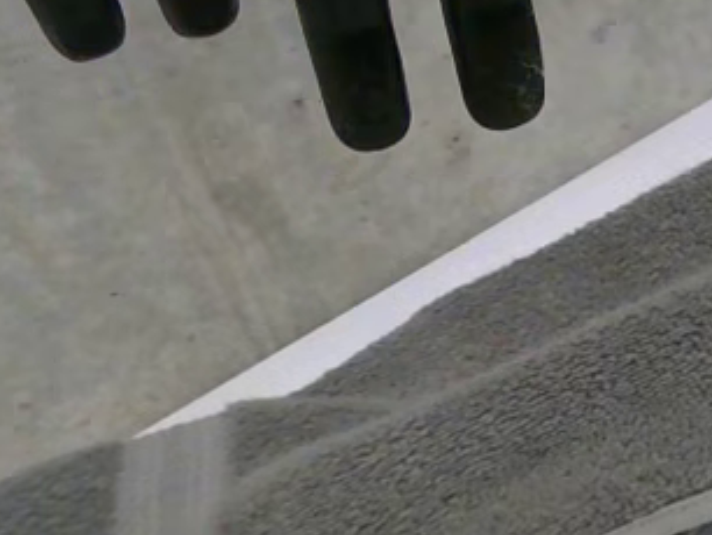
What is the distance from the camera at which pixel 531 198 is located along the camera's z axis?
0.774m

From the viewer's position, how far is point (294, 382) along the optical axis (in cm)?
57.0

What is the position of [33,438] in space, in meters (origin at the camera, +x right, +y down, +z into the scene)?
(-0.195, 0.105, 0.583)

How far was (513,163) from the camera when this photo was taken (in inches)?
30.30

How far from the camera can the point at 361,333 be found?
24.11 inches

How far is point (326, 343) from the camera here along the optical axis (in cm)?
62.4

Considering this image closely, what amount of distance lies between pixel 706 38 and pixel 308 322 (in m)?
0.523

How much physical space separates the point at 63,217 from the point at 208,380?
0.460 ft

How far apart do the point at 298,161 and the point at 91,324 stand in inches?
7.26

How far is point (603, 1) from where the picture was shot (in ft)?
2.717

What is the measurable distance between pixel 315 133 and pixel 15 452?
0.294m

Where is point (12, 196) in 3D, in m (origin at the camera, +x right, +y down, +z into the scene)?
(-0.207, -0.043, 0.587)

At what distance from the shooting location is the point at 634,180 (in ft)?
2.284

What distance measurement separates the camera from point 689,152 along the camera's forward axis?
2.316ft

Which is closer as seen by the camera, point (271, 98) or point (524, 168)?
point (271, 98)

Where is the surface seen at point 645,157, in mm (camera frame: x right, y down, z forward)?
(246, -94, 754)

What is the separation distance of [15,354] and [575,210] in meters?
0.395

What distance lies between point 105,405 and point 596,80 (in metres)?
0.507

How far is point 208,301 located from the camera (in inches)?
25.17
